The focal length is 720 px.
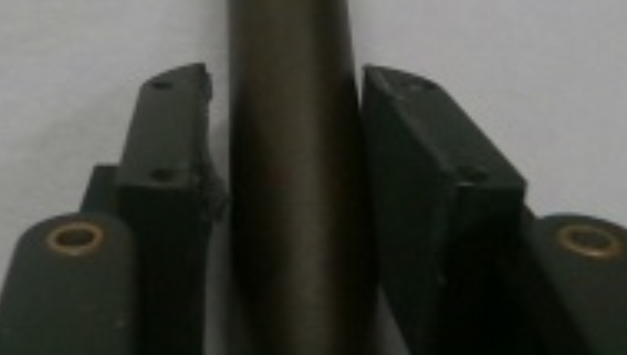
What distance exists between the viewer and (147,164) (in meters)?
0.074

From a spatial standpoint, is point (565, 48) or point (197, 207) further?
point (565, 48)

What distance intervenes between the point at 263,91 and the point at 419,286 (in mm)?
32

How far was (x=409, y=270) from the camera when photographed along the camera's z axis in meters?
0.081

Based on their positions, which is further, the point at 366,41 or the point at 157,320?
the point at 366,41

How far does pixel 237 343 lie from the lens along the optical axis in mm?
83

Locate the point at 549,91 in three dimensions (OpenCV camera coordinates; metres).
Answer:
(0.039, -0.015, 0.127)

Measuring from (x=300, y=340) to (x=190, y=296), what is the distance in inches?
0.51

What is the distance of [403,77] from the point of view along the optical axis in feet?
0.307

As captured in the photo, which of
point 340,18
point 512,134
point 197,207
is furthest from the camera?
point 512,134

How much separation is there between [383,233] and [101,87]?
0.053 m

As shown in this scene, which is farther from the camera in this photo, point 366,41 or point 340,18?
point 366,41

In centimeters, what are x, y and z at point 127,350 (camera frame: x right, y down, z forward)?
(-1.5, 1.3, 5.6)

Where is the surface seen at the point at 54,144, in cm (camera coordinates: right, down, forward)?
(-4.0, -0.5, 10.8)

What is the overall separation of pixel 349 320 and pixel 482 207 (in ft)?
0.065

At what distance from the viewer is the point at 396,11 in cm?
12.8

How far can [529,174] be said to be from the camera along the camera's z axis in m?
0.120

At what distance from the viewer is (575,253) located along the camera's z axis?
0.230 ft

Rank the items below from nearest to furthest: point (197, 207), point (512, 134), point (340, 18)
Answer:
point (197, 207), point (340, 18), point (512, 134)

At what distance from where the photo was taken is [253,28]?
0.323 ft

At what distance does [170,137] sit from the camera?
0.080m

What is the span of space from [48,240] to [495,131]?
79 mm
